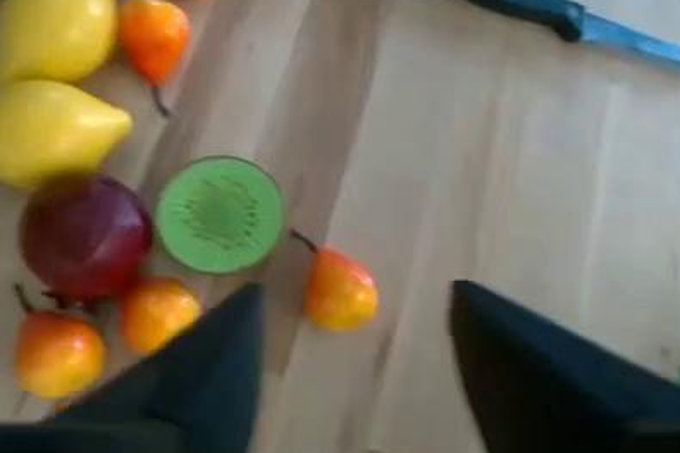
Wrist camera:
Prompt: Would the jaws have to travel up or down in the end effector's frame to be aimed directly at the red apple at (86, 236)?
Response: Down

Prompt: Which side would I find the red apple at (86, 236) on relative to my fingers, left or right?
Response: left

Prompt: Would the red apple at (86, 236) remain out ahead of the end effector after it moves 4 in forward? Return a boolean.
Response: False

